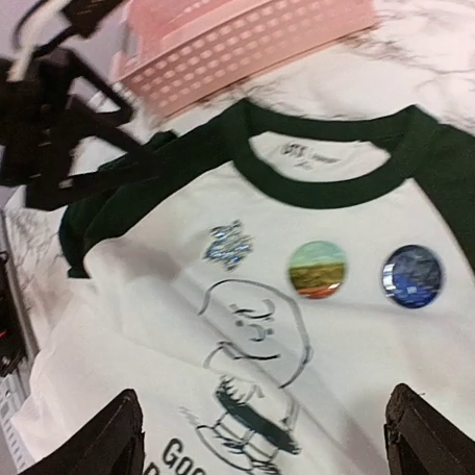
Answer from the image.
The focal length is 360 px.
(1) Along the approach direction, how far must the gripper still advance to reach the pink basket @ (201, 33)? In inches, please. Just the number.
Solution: 11.4
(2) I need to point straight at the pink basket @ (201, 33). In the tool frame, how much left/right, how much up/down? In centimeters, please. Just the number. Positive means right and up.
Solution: -5.5, 12.7
